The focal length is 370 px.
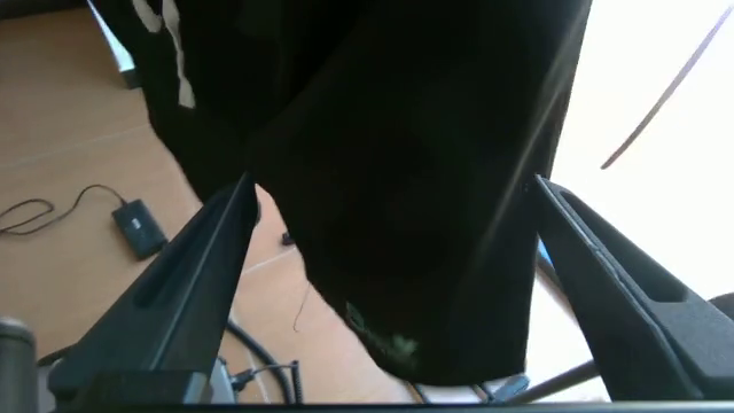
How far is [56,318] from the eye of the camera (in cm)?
109.0

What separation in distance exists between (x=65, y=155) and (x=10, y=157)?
203 millimetres

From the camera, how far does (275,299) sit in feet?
3.844

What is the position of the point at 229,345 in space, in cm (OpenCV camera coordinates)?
(-40.1, 40.9, 108.1)

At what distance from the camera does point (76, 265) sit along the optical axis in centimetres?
119.2

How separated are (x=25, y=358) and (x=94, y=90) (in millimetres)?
1761

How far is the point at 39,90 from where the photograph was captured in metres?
1.670

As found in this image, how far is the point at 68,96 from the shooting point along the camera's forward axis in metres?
1.655

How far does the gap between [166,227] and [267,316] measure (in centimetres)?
50.9

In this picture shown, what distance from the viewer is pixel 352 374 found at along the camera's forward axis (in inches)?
41.38

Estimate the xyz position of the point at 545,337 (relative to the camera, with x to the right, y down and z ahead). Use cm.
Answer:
(55.5, 40.8, 114.2)

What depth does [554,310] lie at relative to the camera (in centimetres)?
119.6

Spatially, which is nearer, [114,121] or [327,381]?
[327,381]

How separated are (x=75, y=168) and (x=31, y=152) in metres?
0.215

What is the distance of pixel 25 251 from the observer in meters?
1.210

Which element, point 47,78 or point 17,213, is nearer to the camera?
point 17,213

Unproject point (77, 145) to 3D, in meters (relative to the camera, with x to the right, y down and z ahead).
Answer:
(-1.182, -0.251, 1.491)

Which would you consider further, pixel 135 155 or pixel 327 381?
pixel 135 155

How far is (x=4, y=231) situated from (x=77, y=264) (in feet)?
1.045

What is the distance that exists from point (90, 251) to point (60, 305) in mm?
188

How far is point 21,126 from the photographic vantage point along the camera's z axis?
153.0 centimetres
